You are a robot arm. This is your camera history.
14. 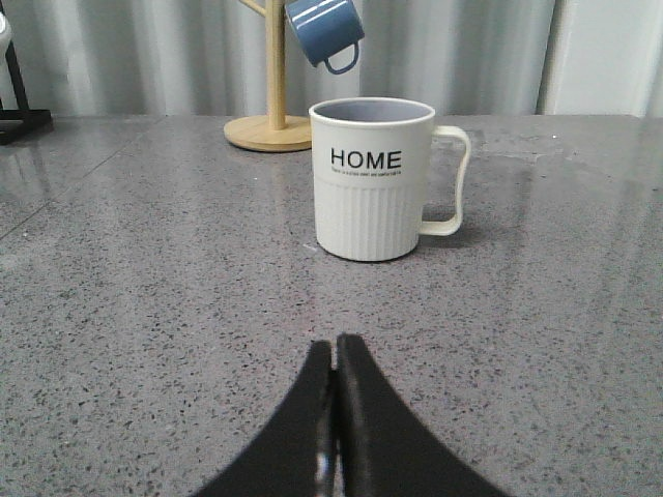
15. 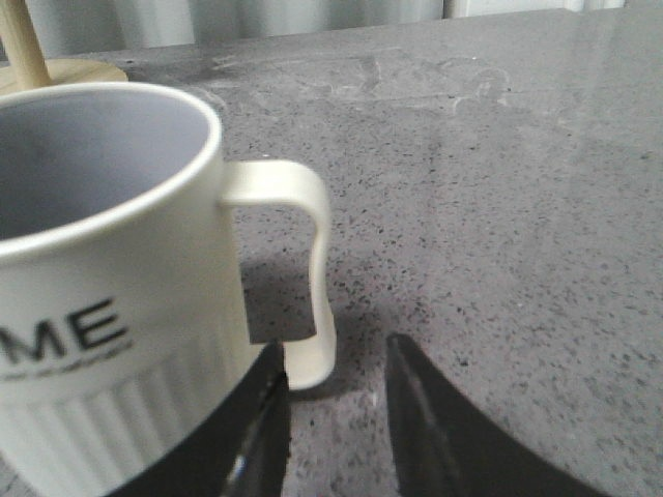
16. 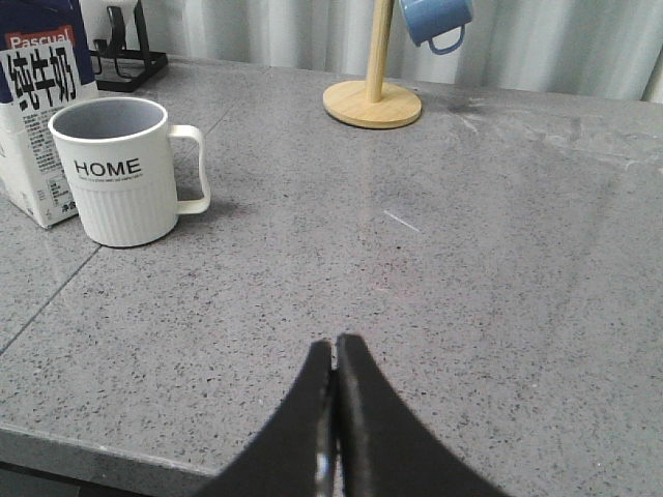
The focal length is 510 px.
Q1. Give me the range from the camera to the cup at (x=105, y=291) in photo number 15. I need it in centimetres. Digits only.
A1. 9.7

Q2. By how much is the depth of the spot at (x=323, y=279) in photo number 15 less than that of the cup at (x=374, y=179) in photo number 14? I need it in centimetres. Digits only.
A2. 17.9

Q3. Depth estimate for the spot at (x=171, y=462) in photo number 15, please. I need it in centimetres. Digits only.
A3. 7.0

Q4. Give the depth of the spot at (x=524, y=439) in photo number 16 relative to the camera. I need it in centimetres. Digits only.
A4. 29.0

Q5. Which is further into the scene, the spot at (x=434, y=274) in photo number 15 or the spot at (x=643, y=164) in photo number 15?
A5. spot at (x=643, y=164) in photo number 15

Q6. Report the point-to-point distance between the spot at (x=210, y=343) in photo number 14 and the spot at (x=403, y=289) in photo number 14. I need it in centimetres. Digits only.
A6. 12.2

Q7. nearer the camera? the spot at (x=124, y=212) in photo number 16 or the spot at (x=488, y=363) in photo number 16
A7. spot at (x=488, y=363) in photo number 16

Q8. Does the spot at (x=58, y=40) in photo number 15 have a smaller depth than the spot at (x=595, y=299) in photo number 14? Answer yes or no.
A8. no

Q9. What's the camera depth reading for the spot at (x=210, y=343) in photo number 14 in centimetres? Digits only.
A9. 27.2

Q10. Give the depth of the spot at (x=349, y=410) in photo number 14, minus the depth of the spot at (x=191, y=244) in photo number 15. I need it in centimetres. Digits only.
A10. -2.4

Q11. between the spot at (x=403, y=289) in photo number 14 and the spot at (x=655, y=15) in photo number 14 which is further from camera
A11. spot at (x=655, y=15) in photo number 14

